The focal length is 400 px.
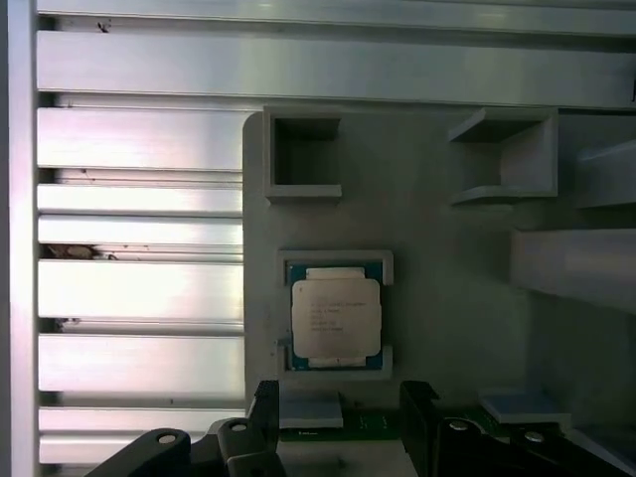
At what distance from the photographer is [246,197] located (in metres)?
0.203

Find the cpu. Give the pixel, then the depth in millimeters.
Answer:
(336, 318), 191 millimeters

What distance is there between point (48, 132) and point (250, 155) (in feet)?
0.355

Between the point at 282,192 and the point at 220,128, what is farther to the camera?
the point at 220,128

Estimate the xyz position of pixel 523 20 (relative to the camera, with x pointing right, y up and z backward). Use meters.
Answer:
(0.112, 0.121, -0.210)

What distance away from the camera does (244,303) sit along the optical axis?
204 mm

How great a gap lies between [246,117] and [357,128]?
0.191 ft

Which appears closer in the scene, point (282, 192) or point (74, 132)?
point (282, 192)

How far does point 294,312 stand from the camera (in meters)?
0.190

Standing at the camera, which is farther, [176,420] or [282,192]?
[176,420]

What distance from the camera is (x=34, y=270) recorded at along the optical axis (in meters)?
0.207

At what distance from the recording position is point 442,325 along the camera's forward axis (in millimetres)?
208

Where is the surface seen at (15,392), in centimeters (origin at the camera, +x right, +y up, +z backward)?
(-16.1, -7.9, -20.8)

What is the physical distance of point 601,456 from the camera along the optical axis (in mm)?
194

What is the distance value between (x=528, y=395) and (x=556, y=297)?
54 mm

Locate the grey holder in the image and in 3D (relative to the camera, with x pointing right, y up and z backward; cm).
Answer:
[386, 266], at (3.4, -1.1, -19.4)

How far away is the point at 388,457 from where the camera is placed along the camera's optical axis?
0.210m

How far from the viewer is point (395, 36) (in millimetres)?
209

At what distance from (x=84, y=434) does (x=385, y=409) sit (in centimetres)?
16.3
